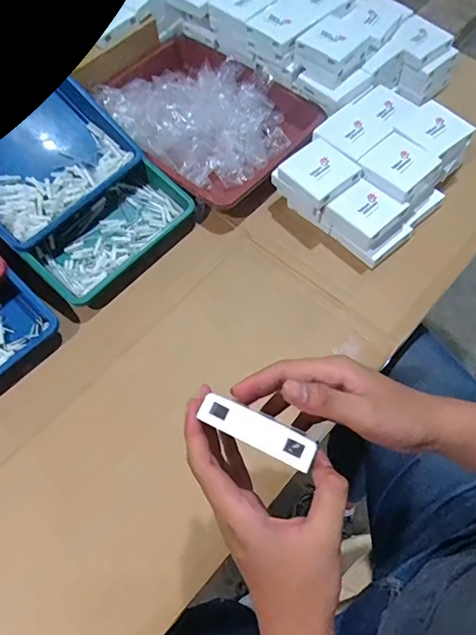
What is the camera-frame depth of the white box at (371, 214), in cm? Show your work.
Edges: (339, 195), (392, 233)
Physical size parallel to the image plane: about 9.3 cm
Size in pixels = sqrt((392 - 339)^2 + (233 - 195)^2) = 65 px
Focal length: about 440 px
Distance = focal length * physical size / size in pixels = 440 * 9.3 / 65 = 63.0 cm
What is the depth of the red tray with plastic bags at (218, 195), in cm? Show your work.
Edges: (110, 79), (270, 186)
Physical size parallel to the image plane: about 32.3 cm
Size in pixels = sqrt((270 - 110)^2 + (186 - 79)^2) = 192 px
Distance = focal length * physical size / size in pixels = 440 * 32.3 / 192 = 74.0 cm
